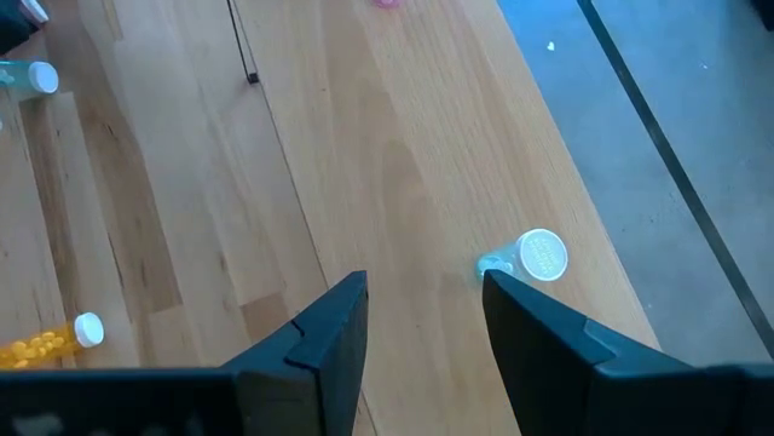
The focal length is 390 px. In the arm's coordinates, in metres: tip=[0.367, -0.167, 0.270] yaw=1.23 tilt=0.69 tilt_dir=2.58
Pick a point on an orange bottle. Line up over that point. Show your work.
Orange bottle: at (79, 334)
Going straight down, the gripper lands at: (371, 317)
Offset right in the image ≈ -0.223 m
Offset up in the image ≈ -0.010 m
Image right, in the arm's axes = (cos(yaw), sin(yaw)) = (cos(1.23), sin(1.23)) = (0.334, 0.942)
Image up, in the arm's axes = (-sin(yaw), cos(yaw)) = (-0.942, 0.334)
Move = offset right × image right + offset up × image up = -0.223 × (0.334, 0.942) + (-0.010) × (-0.942, 0.334) = (-0.065, -0.213) m
Target = tip + move = (0.367, -0.167) + (-0.065, -0.213) = (0.302, -0.380) m
Distance to move = √((-0.065)² + (-0.213)²) = 0.223 m
Already lined up (within 0.02 m)? 0.223 ≥ 0.02, so no
